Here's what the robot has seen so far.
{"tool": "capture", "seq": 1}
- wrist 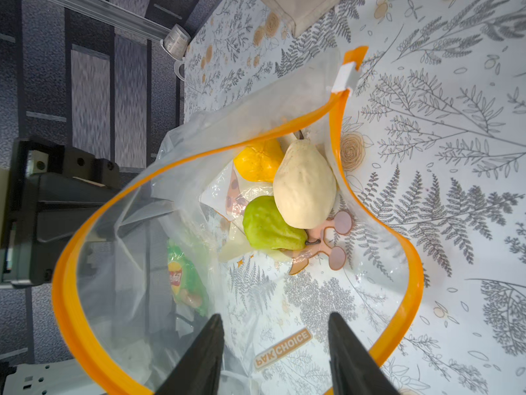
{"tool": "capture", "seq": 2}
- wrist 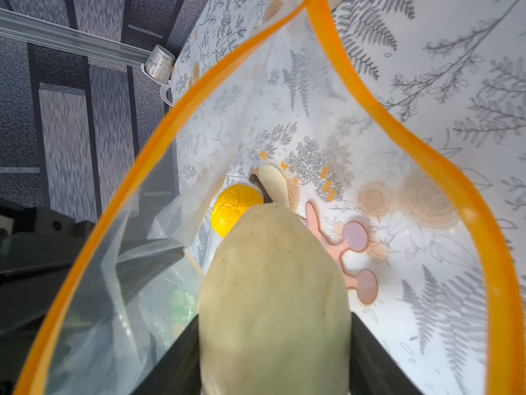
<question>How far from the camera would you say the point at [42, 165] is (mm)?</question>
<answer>516 millimetres.</answer>
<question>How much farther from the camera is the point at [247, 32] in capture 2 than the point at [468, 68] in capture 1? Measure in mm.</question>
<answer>148 millimetres.</answer>
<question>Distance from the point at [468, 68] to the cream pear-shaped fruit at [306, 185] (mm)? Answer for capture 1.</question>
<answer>149 millimetres.</answer>
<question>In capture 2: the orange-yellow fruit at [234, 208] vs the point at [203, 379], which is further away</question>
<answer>The orange-yellow fruit at [234, 208].</answer>
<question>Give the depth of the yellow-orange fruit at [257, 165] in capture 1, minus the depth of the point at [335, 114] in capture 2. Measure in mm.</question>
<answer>97 millimetres.</answer>
